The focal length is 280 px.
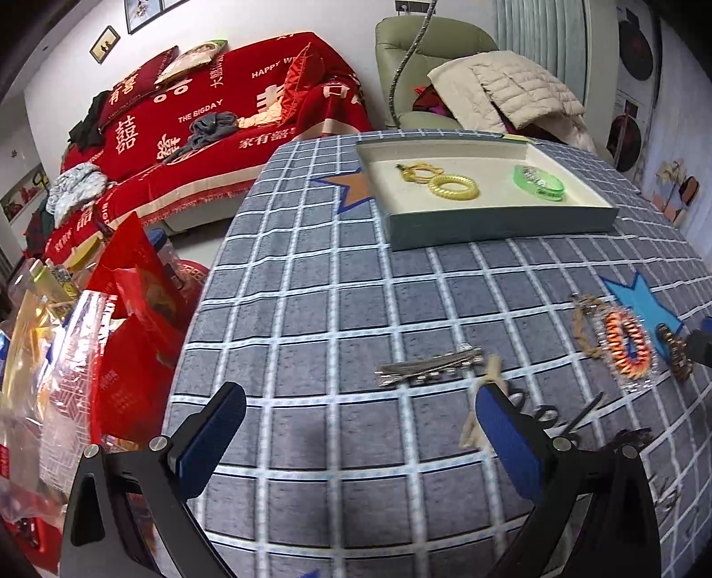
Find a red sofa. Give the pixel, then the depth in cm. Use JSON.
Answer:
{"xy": [214, 133], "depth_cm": 105.1}

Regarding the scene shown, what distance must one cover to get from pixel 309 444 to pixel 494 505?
3.99 inches

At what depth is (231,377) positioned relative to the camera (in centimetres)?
15.8

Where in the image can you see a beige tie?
[472, 431]

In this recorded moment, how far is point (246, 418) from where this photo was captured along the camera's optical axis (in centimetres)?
13.9

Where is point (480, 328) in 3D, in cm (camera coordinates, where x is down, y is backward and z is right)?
(2.5, -16.5, 8.0)

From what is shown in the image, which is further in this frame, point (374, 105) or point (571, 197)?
point (374, 105)

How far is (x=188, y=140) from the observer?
3.655 feet

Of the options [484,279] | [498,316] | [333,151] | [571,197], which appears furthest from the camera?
[333,151]

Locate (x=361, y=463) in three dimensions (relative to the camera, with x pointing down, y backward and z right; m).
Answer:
(0.086, -0.117, 0.002)

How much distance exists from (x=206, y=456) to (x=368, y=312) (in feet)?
0.439

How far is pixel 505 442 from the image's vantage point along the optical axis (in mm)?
73

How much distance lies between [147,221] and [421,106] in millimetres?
1313

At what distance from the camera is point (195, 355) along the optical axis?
0.561 feet

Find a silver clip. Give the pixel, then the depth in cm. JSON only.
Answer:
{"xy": [429, 367], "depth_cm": 15.0}

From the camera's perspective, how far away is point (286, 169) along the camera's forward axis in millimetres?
376

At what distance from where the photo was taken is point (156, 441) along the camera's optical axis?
2.35 inches

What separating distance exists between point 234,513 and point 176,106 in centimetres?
192.3

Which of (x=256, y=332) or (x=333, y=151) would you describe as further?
(x=333, y=151)

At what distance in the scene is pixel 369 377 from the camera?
0.496ft
